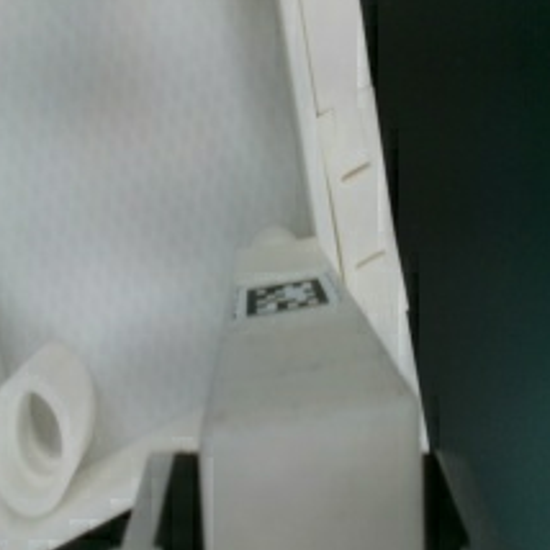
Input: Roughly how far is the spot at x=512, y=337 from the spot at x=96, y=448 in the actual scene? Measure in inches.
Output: about 7.6 inches
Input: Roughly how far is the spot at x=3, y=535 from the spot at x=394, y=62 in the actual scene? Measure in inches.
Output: about 7.7 inches
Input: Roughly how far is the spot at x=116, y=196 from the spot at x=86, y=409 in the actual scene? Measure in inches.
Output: about 2.0 inches
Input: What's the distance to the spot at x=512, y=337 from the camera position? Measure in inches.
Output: about 7.4 inches
